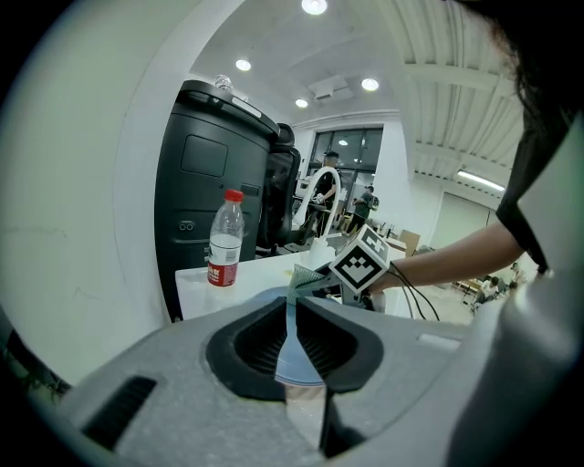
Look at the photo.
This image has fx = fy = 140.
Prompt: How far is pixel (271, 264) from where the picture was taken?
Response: 44.2cm

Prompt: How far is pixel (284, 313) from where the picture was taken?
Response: 9.6cm

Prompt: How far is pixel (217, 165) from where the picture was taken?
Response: 44.1cm

